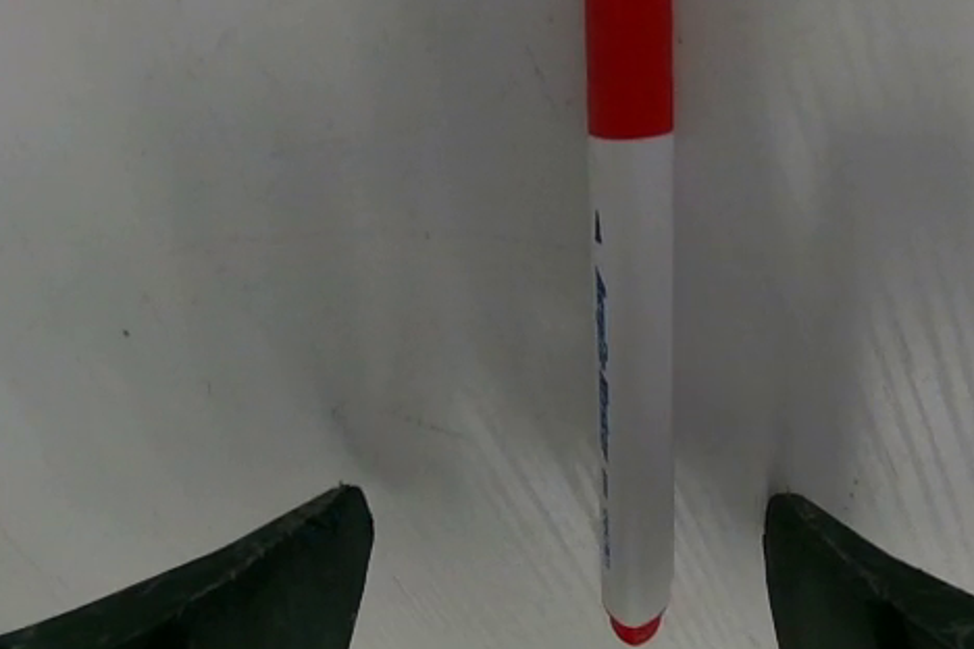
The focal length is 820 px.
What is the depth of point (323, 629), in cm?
12.9
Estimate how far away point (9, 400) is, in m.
0.160
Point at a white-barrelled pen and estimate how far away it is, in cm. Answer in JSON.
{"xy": [631, 369], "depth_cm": 13.5}
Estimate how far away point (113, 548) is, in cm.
17.3
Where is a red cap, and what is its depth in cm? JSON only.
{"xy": [631, 19], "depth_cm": 11.1}
